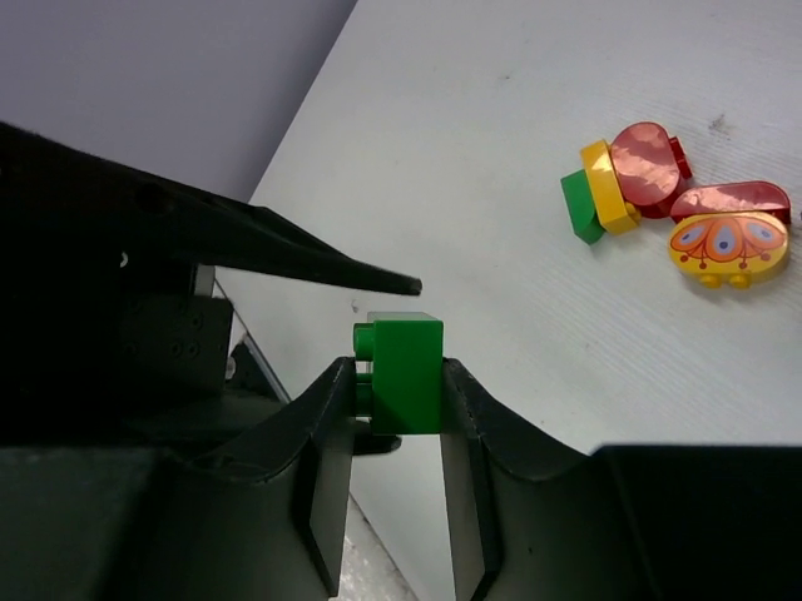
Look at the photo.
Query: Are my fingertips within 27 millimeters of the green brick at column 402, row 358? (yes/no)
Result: yes
